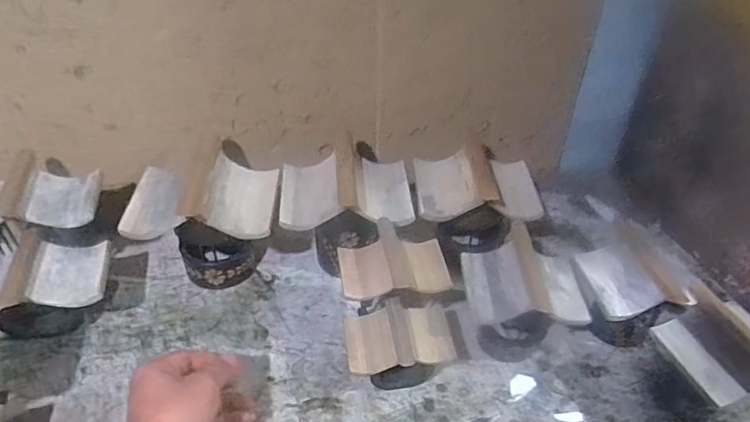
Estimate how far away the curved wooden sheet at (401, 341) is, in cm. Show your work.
Edge pixels: (345, 336), (452, 337)
Real size ≈ 10.9 cm
Size in pixels = √((452 - 345)² + (337 - 336)²) = 107 px
Focal length ≈ 530 px
Distance from the camera = focal length · real size / size in pixels = 530 · 10.9 / 107 = 54.0 cm
